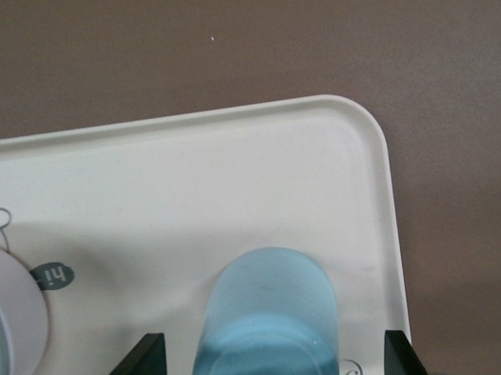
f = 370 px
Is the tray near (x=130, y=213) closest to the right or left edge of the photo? left
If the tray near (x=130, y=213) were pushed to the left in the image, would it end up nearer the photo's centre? no
